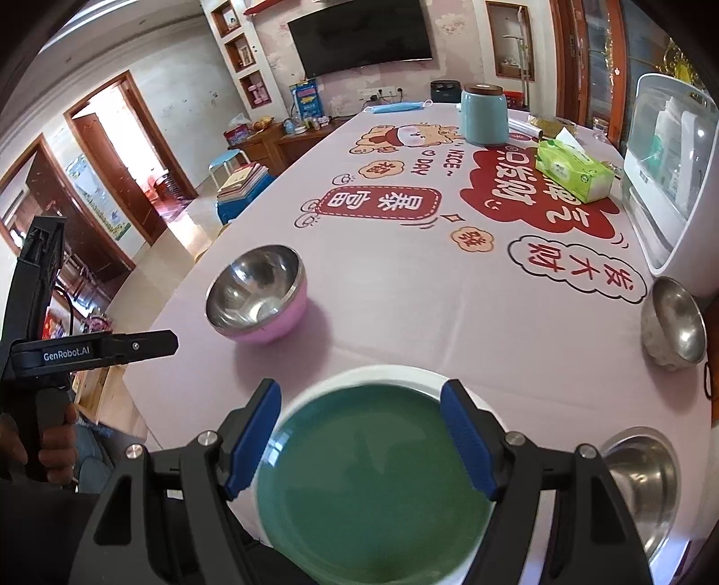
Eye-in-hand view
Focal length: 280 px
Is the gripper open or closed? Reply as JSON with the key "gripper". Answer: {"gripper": "open"}
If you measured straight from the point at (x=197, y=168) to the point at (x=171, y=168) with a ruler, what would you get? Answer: Around 37.9 cm, point to point.
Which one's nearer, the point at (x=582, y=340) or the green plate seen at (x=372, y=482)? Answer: Pretty sure it's the green plate seen at (x=372, y=482).
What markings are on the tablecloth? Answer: The tablecloth has red Chinese characters and cartoon-style designs printed on it.
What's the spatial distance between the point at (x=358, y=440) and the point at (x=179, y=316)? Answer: 36.8 cm or so.
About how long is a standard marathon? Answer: About 42.2 kilometres
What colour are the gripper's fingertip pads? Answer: The gripper's fingertip pads are blue.
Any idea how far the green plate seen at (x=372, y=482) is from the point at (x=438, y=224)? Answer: Estimated: 32.4 cm.
